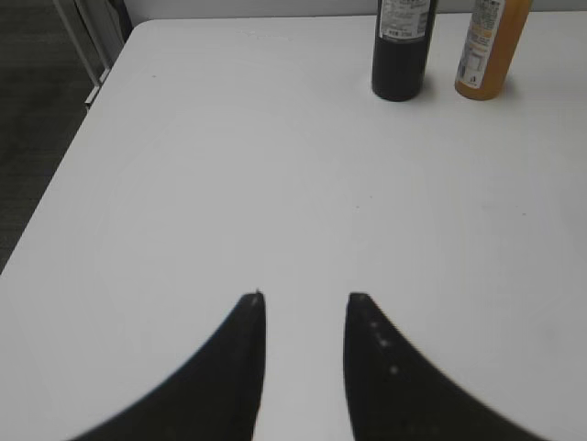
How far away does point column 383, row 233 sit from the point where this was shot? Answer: 406 mm
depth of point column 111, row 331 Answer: 358 mm
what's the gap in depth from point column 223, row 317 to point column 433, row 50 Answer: 241 mm
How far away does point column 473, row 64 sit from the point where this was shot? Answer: 500 mm
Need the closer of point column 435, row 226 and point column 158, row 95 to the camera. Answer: point column 435, row 226
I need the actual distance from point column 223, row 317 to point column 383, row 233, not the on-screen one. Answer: 158 mm
